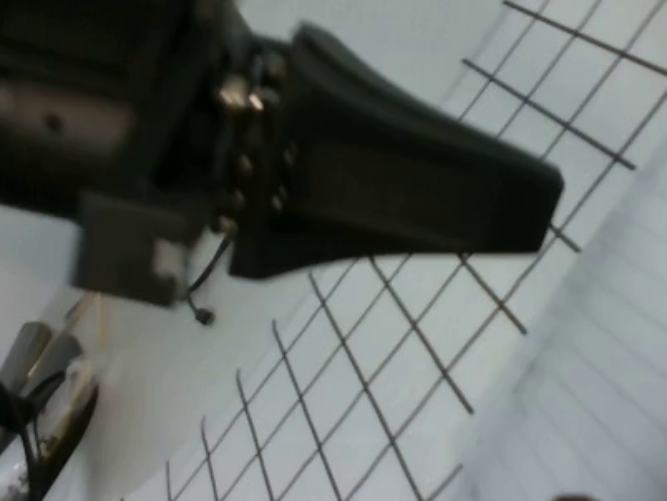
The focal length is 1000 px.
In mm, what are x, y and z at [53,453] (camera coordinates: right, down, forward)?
(-236, 173, 861)

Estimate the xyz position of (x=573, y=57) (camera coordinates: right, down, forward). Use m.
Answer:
(0.118, -0.095, 0.498)

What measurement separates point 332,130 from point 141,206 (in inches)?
1.85

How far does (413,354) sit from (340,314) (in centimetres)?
9.3

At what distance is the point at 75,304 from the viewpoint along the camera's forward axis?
1.103 metres

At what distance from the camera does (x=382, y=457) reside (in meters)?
0.467

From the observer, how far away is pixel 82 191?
0.740 feet

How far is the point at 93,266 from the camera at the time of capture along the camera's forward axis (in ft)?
0.740

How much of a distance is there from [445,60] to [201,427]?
281 mm

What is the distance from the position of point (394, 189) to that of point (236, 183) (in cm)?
3.7

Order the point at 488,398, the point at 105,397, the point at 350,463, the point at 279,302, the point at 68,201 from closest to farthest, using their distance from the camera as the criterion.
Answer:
the point at 68,201 < the point at 488,398 < the point at 350,463 < the point at 279,302 < the point at 105,397

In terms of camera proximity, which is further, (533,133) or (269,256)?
(533,133)

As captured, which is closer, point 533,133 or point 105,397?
point 533,133

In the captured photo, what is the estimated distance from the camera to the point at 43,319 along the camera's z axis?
120.8 cm

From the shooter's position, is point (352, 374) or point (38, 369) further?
point (38, 369)

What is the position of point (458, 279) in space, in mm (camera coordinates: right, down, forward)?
(61, 14, 487)

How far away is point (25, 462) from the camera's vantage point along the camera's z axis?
863 millimetres

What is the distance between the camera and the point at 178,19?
22.8 centimetres

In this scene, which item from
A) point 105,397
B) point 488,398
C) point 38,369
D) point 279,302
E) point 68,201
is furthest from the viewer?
point 38,369

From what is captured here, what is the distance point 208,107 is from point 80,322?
85.7 cm

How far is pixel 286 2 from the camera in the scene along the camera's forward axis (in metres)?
0.988

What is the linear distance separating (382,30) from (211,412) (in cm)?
29.9

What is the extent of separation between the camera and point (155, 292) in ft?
0.748
